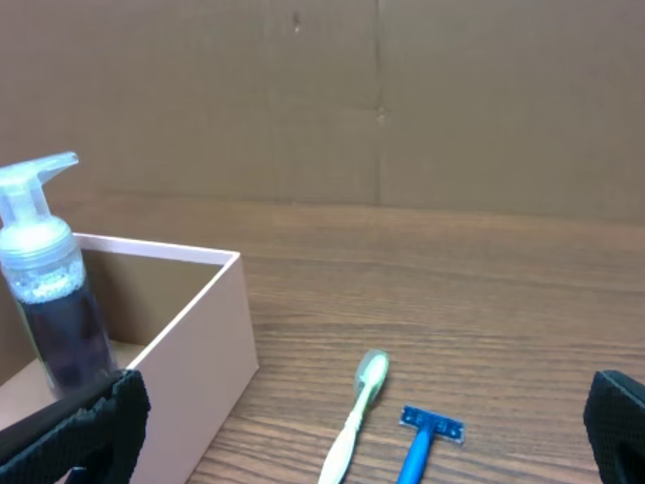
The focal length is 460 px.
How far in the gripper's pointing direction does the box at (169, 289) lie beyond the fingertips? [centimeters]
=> 22.4 cm
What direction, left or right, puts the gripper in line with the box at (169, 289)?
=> Left
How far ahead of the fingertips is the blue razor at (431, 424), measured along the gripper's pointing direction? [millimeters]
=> 146 mm
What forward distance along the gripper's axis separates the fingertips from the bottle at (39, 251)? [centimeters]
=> 18.7 cm
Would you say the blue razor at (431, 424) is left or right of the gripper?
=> Right
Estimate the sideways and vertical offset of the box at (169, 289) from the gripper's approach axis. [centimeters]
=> 14.5 cm to the left, then 11.5 cm down
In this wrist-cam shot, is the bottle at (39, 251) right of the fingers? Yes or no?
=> No
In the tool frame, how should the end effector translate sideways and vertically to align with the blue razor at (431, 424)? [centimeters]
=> 4.5 cm to the right, then 16.7 cm down
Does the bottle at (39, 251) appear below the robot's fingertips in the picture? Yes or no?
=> No
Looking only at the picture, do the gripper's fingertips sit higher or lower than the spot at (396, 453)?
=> Higher
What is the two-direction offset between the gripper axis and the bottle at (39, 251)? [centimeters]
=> 20.6 cm to the left, then 6.5 cm down
